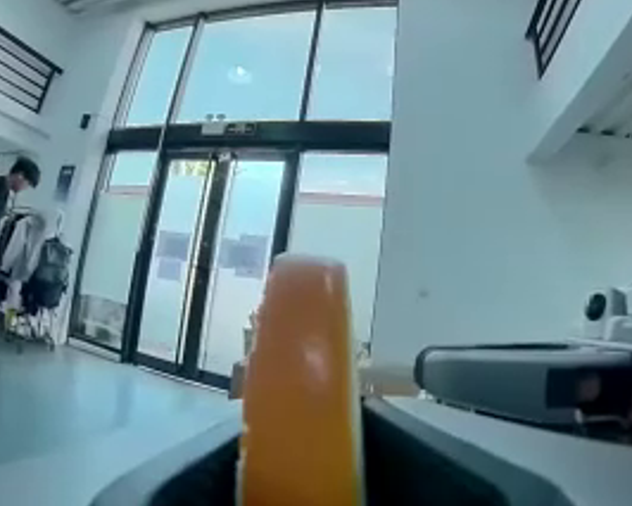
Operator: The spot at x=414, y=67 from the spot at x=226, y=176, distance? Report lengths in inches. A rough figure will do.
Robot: Roughly 86 inches.
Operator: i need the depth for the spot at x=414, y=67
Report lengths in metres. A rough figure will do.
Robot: 3.08 metres, roughly.
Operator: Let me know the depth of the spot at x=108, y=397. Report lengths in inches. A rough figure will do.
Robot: Around 104 inches.
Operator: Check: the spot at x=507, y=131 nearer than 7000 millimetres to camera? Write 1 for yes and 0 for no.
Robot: 1
